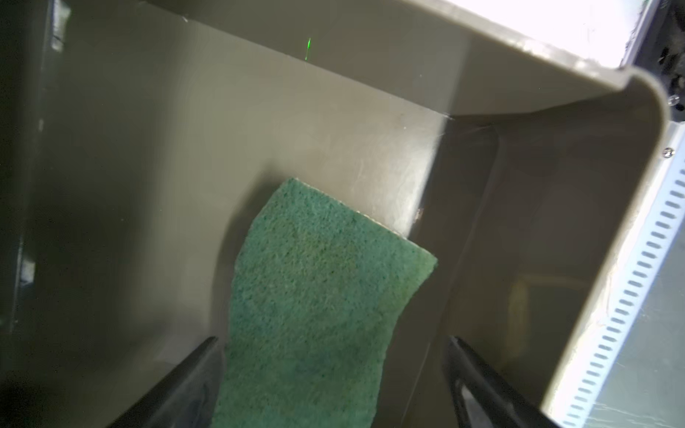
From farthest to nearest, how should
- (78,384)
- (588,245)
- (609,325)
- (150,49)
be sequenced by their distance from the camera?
(609,325)
(78,384)
(150,49)
(588,245)

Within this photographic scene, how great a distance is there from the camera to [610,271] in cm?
6.7

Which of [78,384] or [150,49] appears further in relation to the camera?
[78,384]

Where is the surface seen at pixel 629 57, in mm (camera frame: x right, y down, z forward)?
(284, -145, 251)

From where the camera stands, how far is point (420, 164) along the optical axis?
11.1 centimetres

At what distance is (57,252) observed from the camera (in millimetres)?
102

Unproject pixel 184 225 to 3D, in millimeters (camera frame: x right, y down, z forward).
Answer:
(-69, 5, 106)

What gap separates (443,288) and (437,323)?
0.057 ft

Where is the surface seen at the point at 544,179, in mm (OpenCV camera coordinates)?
(70, -11, 89)

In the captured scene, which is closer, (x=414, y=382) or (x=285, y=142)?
(x=285, y=142)

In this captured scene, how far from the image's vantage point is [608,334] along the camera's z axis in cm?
29.8

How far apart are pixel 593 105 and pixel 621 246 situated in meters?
0.037

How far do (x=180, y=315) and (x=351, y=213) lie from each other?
9.1cm

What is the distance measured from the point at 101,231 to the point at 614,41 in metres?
0.430

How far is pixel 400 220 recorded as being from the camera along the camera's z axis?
115mm

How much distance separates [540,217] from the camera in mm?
87

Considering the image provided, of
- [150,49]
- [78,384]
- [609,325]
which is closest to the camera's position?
[150,49]

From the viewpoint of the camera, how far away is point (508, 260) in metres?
0.096

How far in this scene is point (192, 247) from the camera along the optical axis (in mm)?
108

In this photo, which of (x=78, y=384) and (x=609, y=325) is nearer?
(x=78, y=384)

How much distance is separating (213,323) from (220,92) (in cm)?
9.6

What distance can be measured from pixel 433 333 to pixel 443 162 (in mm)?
78

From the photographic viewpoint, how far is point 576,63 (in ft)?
0.193
